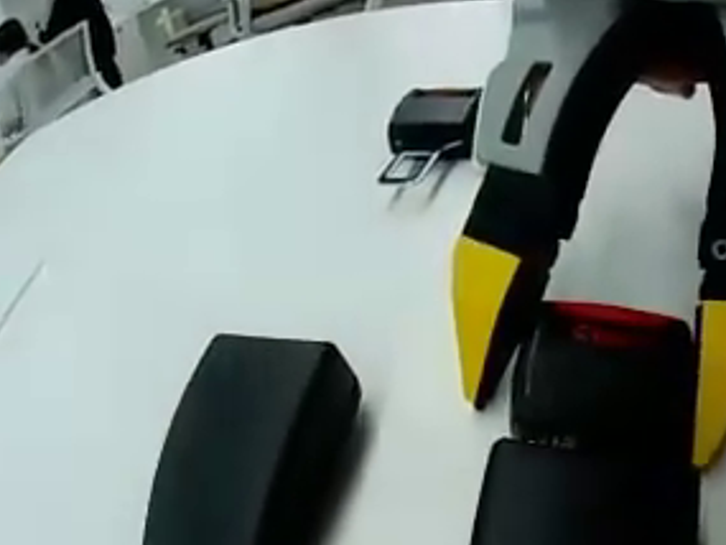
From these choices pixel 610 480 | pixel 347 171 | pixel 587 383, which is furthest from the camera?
pixel 347 171

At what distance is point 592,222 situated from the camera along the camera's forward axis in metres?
0.22

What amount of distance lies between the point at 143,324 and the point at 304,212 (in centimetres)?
9.4

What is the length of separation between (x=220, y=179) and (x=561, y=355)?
0.26 metres

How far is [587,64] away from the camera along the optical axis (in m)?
0.14

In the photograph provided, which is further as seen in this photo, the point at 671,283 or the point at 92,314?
the point at 92,314

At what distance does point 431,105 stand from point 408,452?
0.644ft

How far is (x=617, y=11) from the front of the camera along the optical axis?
0.445ft

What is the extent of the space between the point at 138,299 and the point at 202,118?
0.774 feet

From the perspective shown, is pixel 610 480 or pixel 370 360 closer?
pixel 610 480

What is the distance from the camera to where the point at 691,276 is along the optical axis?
7.25 inches

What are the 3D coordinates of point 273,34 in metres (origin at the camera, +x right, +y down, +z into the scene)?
(-0.134, -0.307, 0.650)

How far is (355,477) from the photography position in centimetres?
15.6

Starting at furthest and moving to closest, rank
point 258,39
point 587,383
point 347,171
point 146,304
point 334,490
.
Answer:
point 258,39, point 347,171, point 146,304, point 334,490, point 587,383

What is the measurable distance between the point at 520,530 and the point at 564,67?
0.13 metres

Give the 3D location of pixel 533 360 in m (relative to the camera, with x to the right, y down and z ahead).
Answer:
(0.047, 0.024, 0.143)

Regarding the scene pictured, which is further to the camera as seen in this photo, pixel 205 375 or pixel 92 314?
pixel 92 314

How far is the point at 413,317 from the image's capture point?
20.1 centimetres

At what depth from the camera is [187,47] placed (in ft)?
11.48

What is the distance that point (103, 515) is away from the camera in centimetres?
17.3

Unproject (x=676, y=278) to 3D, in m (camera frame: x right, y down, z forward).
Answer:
(0.119, -0.002, 0.185)

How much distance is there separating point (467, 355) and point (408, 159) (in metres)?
0.15

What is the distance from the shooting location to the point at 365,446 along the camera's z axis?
0.535 ft
